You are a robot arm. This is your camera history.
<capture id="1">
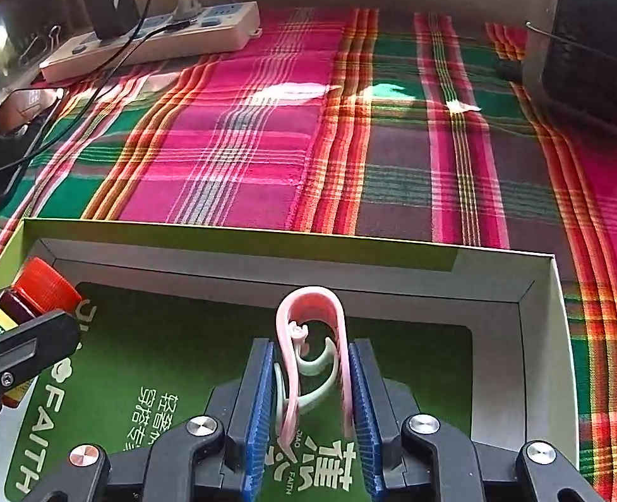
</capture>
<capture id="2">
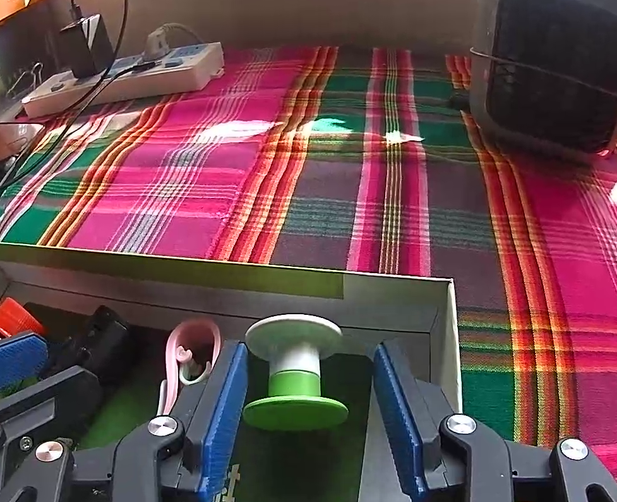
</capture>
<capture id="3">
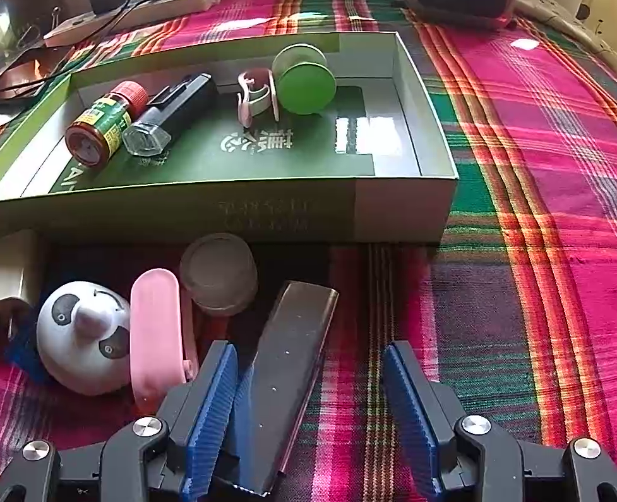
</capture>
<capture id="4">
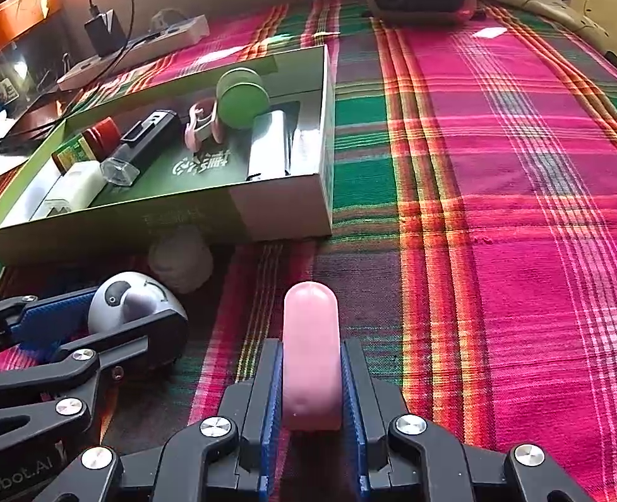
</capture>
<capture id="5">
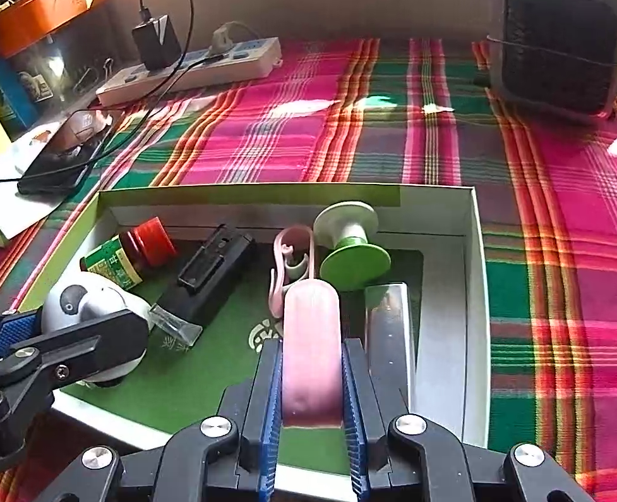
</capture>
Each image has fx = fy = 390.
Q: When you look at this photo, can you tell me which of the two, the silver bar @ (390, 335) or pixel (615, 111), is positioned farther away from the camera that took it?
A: pixel (615, 111)
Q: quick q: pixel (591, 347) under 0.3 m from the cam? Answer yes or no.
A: Yes
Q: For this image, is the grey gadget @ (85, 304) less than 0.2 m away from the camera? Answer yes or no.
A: Yes
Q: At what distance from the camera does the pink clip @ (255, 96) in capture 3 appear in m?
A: 0.213
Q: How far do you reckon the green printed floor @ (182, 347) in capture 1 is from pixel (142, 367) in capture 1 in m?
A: 0.020
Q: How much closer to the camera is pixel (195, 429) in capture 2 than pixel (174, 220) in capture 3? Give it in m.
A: 0.072
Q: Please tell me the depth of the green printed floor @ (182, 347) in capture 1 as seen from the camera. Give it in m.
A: 0.150
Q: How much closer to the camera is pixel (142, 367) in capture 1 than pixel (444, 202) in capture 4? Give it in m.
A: 0.026
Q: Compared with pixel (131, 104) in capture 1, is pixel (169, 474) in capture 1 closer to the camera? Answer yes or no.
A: Yes
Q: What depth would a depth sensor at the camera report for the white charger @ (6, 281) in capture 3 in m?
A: 0.133
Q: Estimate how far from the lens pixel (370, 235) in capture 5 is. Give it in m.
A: 0.192
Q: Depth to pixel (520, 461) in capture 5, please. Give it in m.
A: 0.060
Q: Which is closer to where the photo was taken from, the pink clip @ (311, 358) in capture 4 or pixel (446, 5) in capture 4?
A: pink clip @ (311, 358) in capture 4
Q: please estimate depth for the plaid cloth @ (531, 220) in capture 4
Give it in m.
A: 0.154
